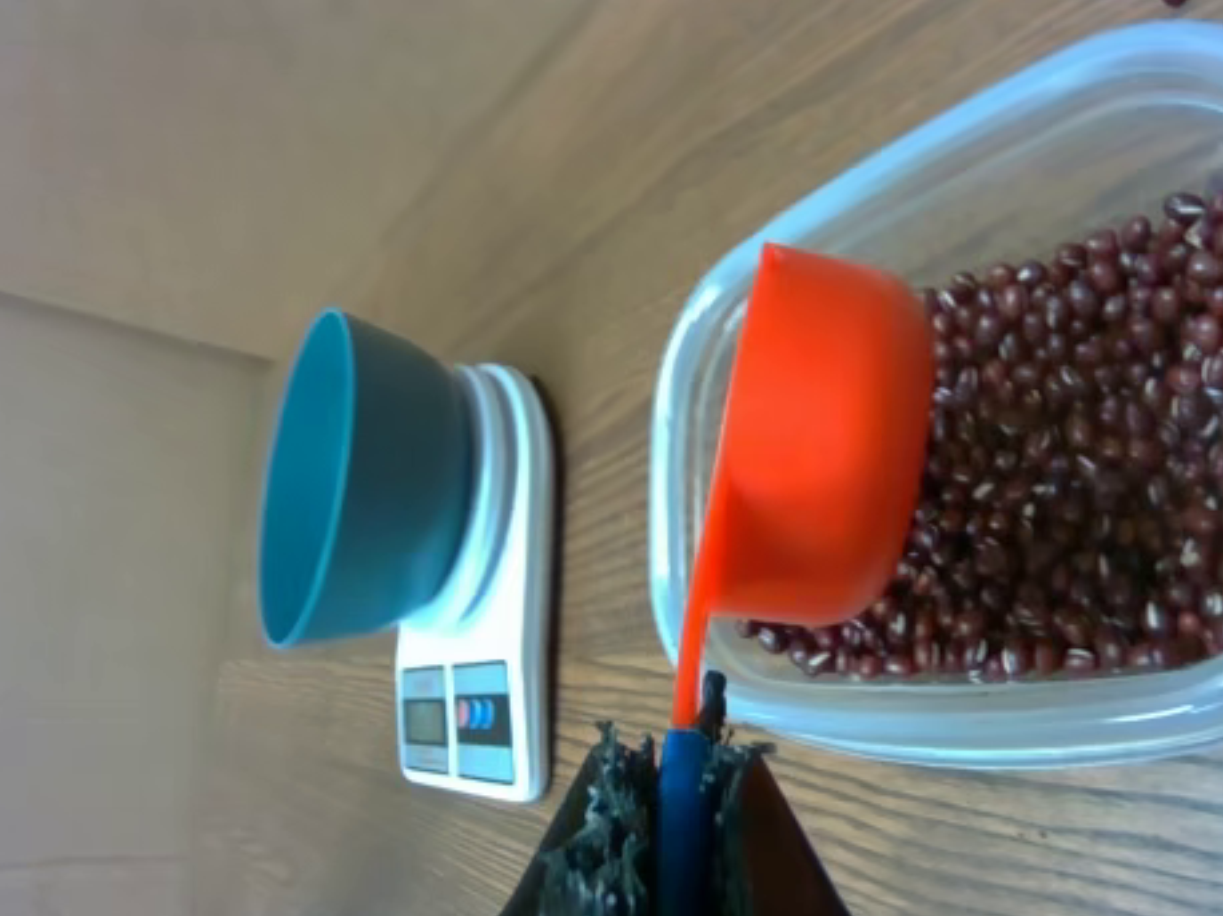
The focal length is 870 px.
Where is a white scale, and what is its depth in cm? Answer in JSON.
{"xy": [476, 639], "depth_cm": 42.3}
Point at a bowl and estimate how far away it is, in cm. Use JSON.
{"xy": [1170, 108], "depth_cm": 14.4}
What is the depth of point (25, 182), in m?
0.713
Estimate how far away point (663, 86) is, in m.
0.420
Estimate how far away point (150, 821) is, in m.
1.035
